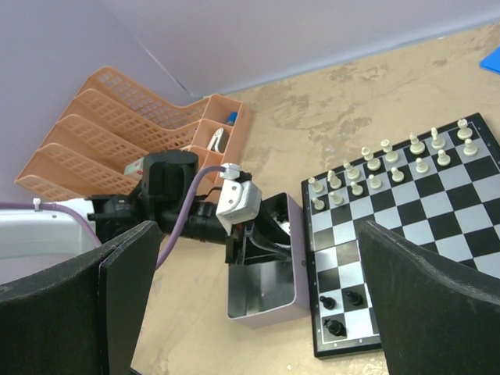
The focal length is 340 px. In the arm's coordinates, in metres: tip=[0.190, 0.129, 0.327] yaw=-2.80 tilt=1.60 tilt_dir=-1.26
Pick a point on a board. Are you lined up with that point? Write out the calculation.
Board: pixel (461, 208)
Spot straight below the gripper: (426, 370)
Gap right in the image: about 0.092 m
Gap up in the image: about 0.167 m
Image right, in the arm's axes = (cos(yaw), sin(yaw)) = (cos(-2.80), sin(-2.80)) = (-0.942, -0.335)
Image up, in the arm's axes = (-sin(yaw), cos(yaw)) = (0.335, -0.942)
Move = gap right * image right + gap up * image up = 0.092 * (-0.942, -0.335) + 0.167 * (0.335, -0.942) = (-0.031, -0.188) m
Goal = tip + move = (0.190, 0.129) + (-0.031, -0.188) = (0.159, -0.059) m
Distance to move = sqrt((-0.031)^2 + (-0.188)^2) = 0.191 m
Lined up (within 0.02 m)? 0.191 >= 0.02, so no
